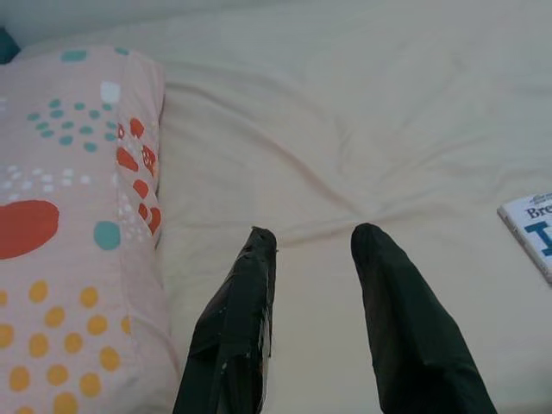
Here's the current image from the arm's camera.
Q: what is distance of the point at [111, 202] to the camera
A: Roughly 0.349 m
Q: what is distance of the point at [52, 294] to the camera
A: Roughly 0.275 m
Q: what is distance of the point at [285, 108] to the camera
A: Roughly 0.585 m
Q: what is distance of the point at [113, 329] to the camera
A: Roughly 0.282 m
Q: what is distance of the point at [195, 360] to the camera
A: Roughly 0.063 m
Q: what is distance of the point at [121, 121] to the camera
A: Roughly 0.438 m
